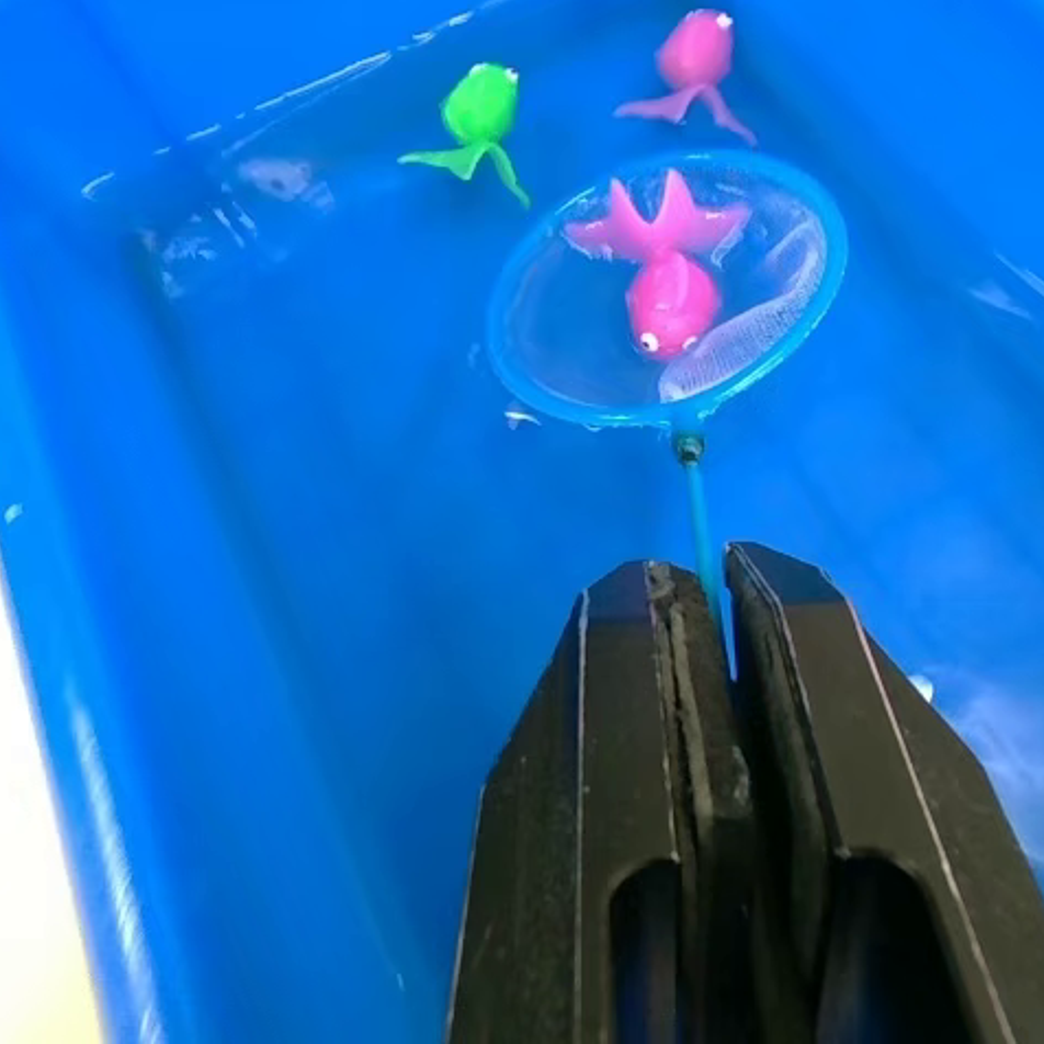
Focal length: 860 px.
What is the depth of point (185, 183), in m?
0.231
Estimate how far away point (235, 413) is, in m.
0.201
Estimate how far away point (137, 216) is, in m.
0.227
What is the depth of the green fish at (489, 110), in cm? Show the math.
Physical size ~ 2.9 cm
Opposite edges: (464, 181), (505, 67)
Size in pixels = sqrt((505 - 464)**2 + (181 - 67)**2) = 121 px
Depth = focal length * physical size / size in pixels = 860 * 2.9 / 121 = 20.6 cm
